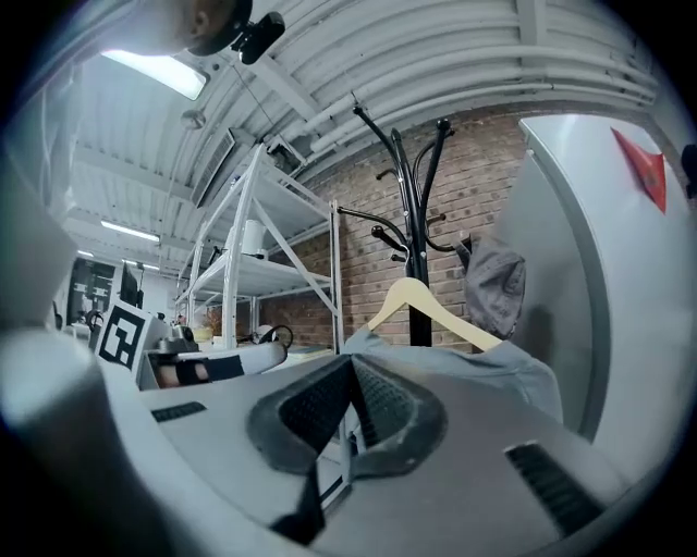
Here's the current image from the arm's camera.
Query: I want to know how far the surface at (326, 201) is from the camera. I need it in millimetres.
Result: 1282 mm
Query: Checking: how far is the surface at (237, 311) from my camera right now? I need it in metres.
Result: 1.625 m
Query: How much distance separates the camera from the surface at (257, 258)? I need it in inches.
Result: 24.4 in
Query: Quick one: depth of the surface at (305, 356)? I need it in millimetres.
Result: 724 mm
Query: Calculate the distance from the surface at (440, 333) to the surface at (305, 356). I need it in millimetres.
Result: 650 mm
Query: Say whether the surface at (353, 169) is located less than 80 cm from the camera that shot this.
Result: no
